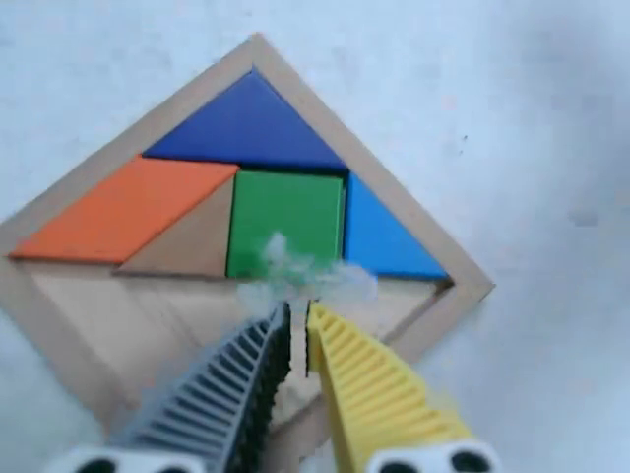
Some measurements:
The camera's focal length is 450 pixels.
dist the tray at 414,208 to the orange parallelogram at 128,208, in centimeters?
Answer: 9.7 centimeters
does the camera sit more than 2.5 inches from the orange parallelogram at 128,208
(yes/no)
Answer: yes
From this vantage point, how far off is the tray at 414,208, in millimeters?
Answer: 156 millimeters
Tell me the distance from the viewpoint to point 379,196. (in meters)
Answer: 0.155 meters
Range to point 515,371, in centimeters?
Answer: 15.4 centimeters
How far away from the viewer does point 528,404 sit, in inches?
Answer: 6.0 inches
